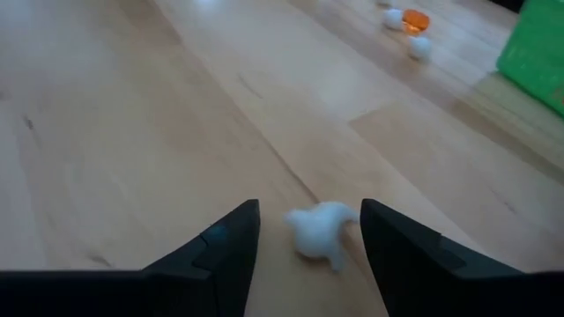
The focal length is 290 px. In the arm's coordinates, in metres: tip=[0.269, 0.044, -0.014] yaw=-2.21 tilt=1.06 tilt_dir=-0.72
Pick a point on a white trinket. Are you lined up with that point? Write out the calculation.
White trinket: pixel (322, 231)
Where the gripper would land if lowered vertically: (310, 215)
Error right in the picture ≈ 0.004 m
Error up in the picture ≈ -0.007 m
Picture right, in the arm's axes = (cos(yaw), sin(yaw)) = (cos(-2.21), sin(-2.21)) = (-0.597, -0.803)
Picture up, in the arm's axes = (-sin(yaw), cos(yaw)) = (0.803, -0.597)
Move = error right * picture right + error up * picture up = 0.004 * (-0.597, -0.803) + (-0.007) * (0.803, -0.597) = (-0.008, 0.001) m
Target = tip + move = (0.269, 0.044) + (-0.008, 0.001) = (0.261, 0.045) m
Distance to move = sqrt((-0.008)^2 + 0.001^2) = 0.008 m
Lined up (within 0.02 m)? 0.008 < 0.02, so yes
